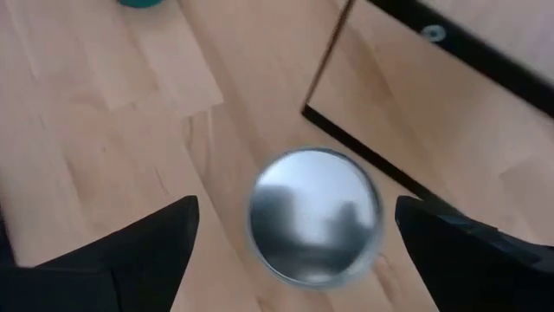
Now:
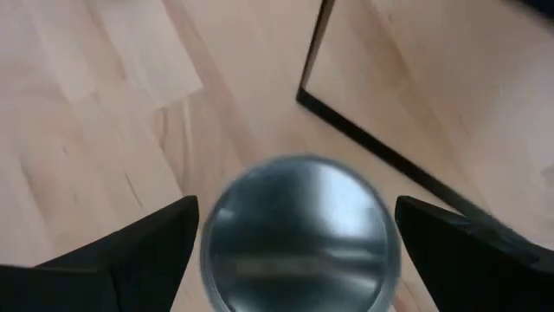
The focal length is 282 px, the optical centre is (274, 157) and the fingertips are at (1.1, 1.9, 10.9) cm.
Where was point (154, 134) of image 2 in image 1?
[181, 138]
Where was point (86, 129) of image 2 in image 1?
[124, 132]
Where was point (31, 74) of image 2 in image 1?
[79, 86]
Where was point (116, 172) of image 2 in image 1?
[147, 168]
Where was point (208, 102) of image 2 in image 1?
[227, 113]
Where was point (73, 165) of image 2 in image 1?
[110, 161]
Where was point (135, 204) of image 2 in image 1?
[162, 193]
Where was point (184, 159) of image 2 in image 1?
[206, 158]
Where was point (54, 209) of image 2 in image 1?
[92, 196]
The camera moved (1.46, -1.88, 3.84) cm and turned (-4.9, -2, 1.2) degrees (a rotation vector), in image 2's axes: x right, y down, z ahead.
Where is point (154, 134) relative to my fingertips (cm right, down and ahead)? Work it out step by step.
In image 1: (181, 138)
Lens distortion: small
Corrected for the turn = (181, 138) rotated by (4.9, 2, -1.2) degrees = (190, 116)
Disparity in x = 190 - 154 = 36 px
Pixels from centre = 190 - 274 = -84 px
Depth = (focal length * move right - pixels from centre * move ahead) / disparity = (282 * 1.46 - (-84) * 3.84) / 36 = (411.72 - (-322.56)) / 36 = 734.28 / 36 = 20.4 cm
Right of the camera = (x - centre x) * depth / focal length = (154 - 274) * 20.4 / 282 = -8.7 cm
Down from the camera = (y - centre y) * depth / focal length = (134 - 157) * 20.4 / 282 = -1.7 cm
Offset = (right, down, depth) - fingertips = (-8.7, -1.7, 20.4) - (1.1, 1.9, 10.9) = (-9.8, -3.6, 9.5) cm
Between the fingers? no
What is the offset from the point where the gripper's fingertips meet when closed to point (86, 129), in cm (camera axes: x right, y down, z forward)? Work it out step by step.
In image 1: (124, 132)
Lens distortion: small
Corrected for the turn = (124, 132) rotated by (4.9, 2, -1.2) degrees = (134, 111)
Disparity in x = 134 - 86 = 48 px
Pixels from centre = 134 - 274 = -140 px
Depth = (focal length * move right - pixels from centre * move ahead) / disparity = (282 * 1.46 - (-140) * 3.84) / 48 = (411.72 - (-537.6)) / 48 = 949.32 / 48 = 19.8 cm
Right of the camera: about -13.4 cm
Down from the camera: about -2.0 cm
Offset = (right, down, depth) - fingertips = (-13.4, -2.0, 19.8) - (1.1, 1.9, 10.9) = (-14.5, -3.9, 8.9) cm
Between the fingers? no
